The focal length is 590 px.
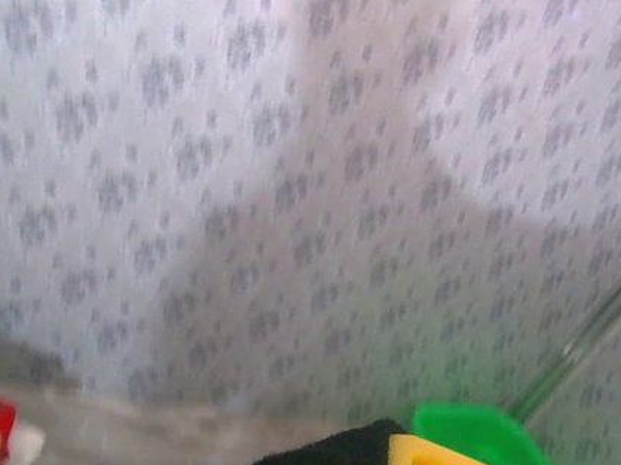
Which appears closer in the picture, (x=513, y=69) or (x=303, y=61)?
(x=303, y=61)

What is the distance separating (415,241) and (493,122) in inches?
7.18

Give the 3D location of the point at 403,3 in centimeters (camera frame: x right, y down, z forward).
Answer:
(9.4, -23.0, 58.6)

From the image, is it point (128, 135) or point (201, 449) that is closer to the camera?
point (128, 135)

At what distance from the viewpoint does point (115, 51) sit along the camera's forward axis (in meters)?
0.552

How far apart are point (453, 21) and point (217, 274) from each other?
1.292 feet

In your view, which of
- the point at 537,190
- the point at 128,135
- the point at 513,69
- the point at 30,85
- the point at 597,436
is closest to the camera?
the point at 30,85

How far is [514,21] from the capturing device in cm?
62.2

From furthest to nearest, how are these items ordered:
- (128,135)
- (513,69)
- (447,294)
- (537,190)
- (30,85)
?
(447,294), (537,190), (513,69), (128,135), (30,85)

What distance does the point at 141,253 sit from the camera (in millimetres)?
677

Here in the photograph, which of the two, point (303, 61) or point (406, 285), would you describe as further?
point (406, 285)

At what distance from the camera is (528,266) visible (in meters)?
0.844

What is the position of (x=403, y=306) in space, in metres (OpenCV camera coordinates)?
(0.134, 0.107, 0.827)

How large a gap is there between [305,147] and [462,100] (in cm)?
19.0

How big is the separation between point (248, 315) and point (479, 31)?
1.449 feet

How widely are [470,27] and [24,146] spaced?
463 mm

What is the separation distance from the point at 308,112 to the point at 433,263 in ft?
0.961

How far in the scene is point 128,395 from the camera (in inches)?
31.15

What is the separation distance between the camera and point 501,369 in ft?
3.183

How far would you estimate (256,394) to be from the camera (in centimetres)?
85.1

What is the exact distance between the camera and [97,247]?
0.661m

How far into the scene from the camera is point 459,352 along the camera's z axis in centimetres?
91.6

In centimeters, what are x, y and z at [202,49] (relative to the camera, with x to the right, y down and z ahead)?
(-10.0, -17.3, 56.9)
